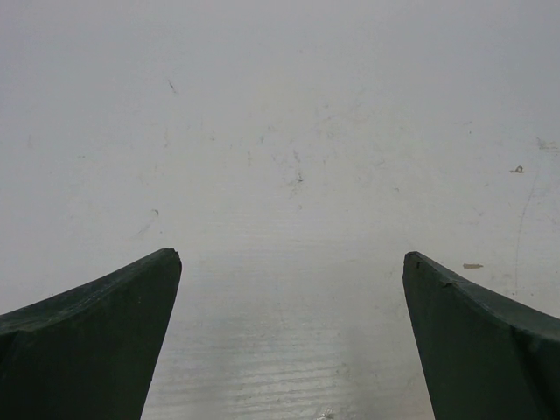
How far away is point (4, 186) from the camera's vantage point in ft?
0.856

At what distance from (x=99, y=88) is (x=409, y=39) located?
27.4 cm

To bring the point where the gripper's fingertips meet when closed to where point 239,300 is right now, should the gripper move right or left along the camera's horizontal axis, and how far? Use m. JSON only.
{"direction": "left", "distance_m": 0.027}

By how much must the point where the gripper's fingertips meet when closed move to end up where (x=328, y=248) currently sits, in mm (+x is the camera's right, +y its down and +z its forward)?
(26, 5, 86)

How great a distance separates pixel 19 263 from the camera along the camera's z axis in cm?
23.2

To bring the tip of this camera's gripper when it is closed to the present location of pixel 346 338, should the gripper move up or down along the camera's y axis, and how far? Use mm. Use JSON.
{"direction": "down", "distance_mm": 52}

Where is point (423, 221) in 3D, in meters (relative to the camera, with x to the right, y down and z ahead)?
(0.095, 0.008, 0.244)

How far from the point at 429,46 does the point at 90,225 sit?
0.317 meters

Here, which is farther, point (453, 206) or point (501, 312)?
point (453, 206)

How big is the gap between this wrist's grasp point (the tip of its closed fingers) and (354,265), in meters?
0.091

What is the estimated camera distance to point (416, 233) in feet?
0.787

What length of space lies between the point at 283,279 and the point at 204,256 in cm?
5.0

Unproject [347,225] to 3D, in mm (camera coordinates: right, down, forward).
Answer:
(44, 10, 243)

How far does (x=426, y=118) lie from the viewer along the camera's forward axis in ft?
0.960

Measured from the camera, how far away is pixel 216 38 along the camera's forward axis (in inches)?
13.57

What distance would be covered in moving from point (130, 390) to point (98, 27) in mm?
348

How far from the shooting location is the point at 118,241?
0.239 m

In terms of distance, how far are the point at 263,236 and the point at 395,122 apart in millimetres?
141

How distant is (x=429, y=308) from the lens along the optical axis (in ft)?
0.376

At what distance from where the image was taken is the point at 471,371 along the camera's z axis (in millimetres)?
85

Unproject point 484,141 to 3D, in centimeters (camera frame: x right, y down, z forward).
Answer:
(15.7, -5.3, 28.0)

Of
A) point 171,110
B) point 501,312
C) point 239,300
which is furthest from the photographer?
point 171,110

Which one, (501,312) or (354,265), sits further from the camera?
(354,265)

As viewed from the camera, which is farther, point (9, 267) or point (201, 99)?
point (201, 99)

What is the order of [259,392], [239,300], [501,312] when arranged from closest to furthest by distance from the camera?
[501,312] → [259,392] → [239,300]

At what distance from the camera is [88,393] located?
0.090 m

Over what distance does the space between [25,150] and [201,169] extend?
0.127 m
